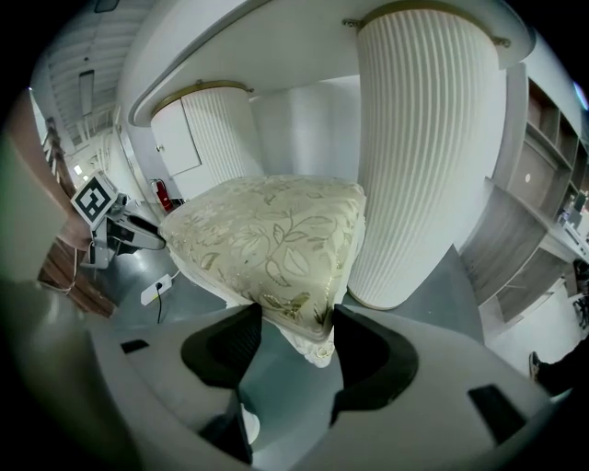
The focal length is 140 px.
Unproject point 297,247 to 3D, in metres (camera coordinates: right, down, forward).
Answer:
(0.002, 0.011, 0.118)

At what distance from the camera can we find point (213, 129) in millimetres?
396

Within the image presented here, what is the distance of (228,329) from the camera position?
65 mm

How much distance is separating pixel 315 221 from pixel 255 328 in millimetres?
107

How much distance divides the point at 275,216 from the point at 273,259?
4.9 cm

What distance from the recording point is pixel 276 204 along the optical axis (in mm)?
153

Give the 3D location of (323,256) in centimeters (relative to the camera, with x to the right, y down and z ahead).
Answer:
(2.3, 1.8, 11.4)

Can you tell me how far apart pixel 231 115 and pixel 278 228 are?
55.4cm

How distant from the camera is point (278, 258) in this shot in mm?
114

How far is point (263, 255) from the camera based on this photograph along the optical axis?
0.383 feet

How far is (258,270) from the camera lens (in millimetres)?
110

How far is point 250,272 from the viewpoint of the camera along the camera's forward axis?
110 mm

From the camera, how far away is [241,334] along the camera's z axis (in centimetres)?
7.4

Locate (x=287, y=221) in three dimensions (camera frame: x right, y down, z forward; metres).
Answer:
(-0.008, -0.013, 0.136)

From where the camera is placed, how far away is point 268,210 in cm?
14.9
